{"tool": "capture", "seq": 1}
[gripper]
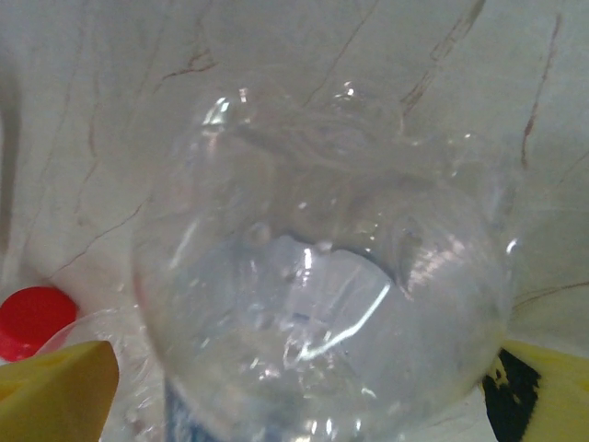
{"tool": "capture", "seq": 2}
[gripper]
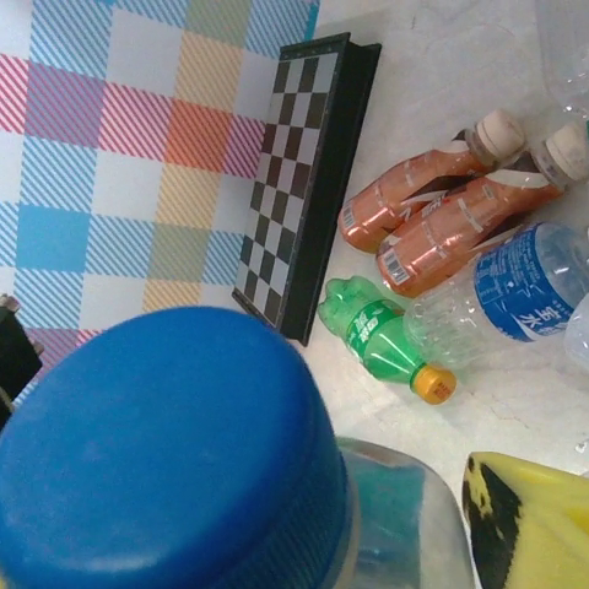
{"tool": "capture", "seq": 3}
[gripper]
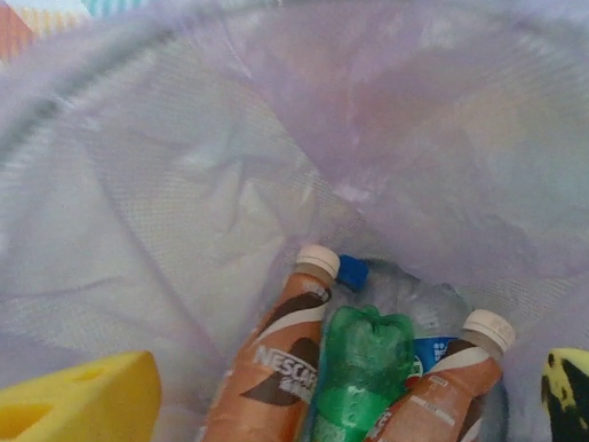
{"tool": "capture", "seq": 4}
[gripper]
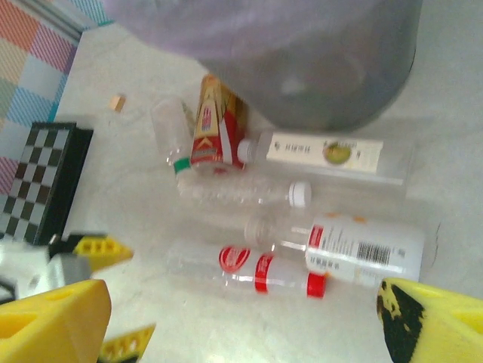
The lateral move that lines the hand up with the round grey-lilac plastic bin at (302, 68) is two inches right.
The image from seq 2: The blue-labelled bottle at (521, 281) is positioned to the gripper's right.
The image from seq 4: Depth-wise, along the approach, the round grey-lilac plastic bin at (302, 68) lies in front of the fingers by seven inches.
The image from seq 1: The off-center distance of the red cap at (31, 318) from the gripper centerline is four inches left.
